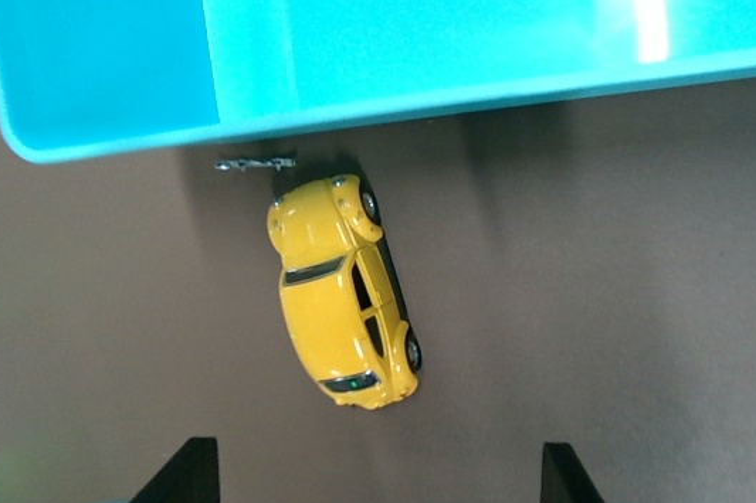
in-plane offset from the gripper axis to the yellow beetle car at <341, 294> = 0.8 inches to the left, then 1.8 inches up
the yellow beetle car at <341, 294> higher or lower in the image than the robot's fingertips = higher
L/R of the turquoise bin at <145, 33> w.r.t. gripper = left
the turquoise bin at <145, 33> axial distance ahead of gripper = 2.6 inches
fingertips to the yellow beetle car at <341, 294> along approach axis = 2.6 inches
